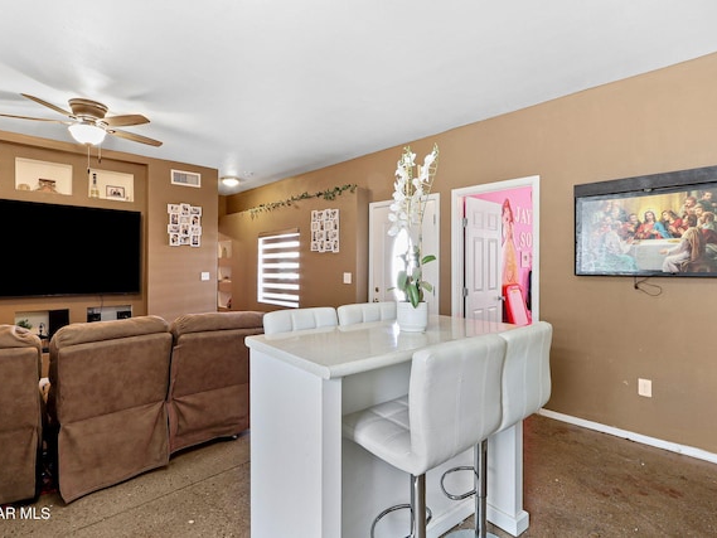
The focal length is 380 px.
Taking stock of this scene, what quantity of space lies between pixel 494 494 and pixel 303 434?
1167 millimetres

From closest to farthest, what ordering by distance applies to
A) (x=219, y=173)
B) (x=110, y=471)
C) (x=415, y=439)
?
(x=415, y=439) < (x=110, y=471) < (x=219, y=173)

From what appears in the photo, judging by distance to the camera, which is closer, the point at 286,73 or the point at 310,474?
the point at 310,474

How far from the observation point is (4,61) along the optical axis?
2683 millimetres

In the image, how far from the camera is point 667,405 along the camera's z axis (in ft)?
8.70

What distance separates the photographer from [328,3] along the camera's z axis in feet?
6.76

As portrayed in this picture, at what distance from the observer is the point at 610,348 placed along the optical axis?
9.55 ft

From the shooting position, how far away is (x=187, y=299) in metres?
5.41

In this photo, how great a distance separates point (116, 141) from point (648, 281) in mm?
5489

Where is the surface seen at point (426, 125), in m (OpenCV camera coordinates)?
(0.68, -1.44, 3.82)

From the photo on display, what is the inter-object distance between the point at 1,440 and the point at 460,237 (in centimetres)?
361

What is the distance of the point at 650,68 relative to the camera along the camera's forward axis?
8.79 ft

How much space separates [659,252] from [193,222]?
5316 mm

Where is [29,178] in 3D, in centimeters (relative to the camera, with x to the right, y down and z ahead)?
(-383, -106, 452)

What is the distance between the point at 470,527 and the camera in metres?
1.87

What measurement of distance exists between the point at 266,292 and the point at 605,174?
194 inches

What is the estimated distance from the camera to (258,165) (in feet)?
18.1

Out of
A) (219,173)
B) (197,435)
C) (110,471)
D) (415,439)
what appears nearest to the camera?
(415,439)

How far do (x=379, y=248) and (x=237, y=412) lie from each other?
260 cm

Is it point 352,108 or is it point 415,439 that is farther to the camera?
point 352,108

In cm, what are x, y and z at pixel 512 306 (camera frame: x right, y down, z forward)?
(202, 50, 498)

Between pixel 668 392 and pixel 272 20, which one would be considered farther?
pixel 668 392

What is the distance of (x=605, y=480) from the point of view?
7.36ft
